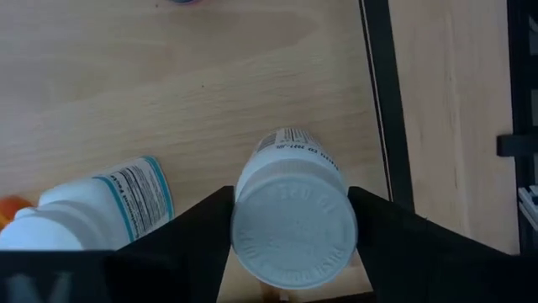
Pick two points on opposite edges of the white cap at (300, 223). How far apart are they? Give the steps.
Physical size ≈ 4.0 cm
Opposite edges: (232, 223), (356, 223)
Size in the image = 356 − 232 = 124 px
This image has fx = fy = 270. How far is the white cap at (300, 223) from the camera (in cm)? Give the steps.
Distance from the camera = focal length × physical size ÷ size in the image = 270 × 4.0 ÷ 124 = 8.7 cm
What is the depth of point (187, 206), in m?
0.19
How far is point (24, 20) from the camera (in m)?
0.17
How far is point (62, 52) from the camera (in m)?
0.18
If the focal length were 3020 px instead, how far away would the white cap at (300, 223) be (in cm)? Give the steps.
Distance from the camera = focal length × physical size ÷ size in the image = 3020 × 4.0 ÷ 124 = 97.4 cm
